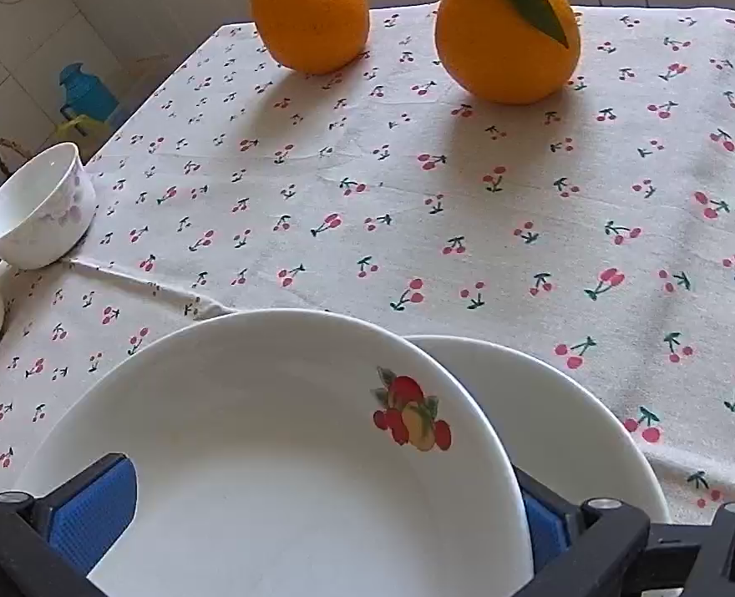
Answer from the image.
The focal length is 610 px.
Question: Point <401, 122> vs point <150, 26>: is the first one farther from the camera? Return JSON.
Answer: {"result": false}

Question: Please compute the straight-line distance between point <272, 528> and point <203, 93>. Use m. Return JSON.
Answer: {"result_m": 0.44}

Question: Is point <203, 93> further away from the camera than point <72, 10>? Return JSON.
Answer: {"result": false}

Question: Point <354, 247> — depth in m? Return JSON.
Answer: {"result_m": 0.31}

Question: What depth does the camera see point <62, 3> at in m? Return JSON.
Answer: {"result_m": 1.68}

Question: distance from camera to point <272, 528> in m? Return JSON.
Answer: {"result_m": 0.16}

